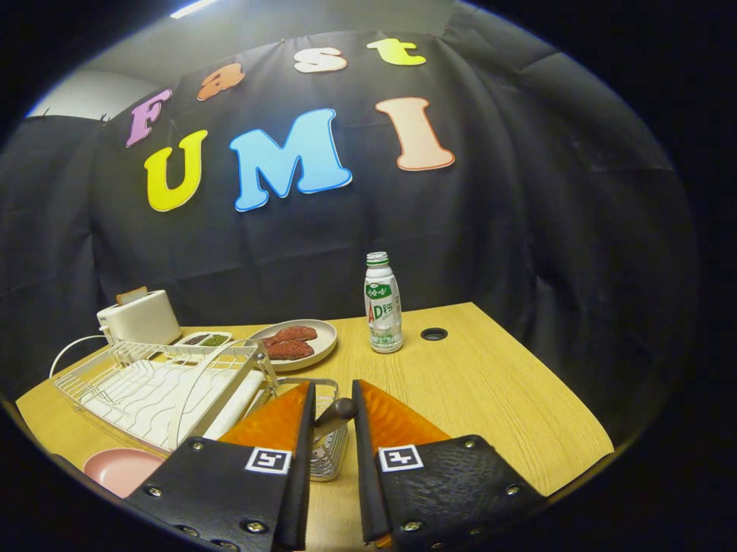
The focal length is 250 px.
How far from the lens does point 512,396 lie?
249 mm

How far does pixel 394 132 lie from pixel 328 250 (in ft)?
1.385

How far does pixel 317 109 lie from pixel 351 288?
0.612 m

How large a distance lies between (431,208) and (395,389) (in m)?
0.498

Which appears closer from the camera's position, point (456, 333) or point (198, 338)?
point (456, 333)

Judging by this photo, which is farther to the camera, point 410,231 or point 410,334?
point 410,231

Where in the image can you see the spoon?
(335, 414)

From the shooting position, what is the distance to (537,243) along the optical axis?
2.010 feet

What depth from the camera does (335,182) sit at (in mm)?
603

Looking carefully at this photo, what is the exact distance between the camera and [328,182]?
1.978 feet

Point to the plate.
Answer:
(119,468)

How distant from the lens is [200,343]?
48.9 cm

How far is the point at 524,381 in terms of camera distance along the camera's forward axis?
27.4 cm

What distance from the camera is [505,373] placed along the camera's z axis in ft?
1.003

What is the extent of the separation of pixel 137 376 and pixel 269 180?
64.8cm

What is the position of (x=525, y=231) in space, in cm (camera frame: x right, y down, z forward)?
(46.8, -15.2, 62.9)

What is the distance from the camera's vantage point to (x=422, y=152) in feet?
1.937

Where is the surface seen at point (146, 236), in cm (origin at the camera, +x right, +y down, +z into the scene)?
(-75.8, -17.3, 60.8)
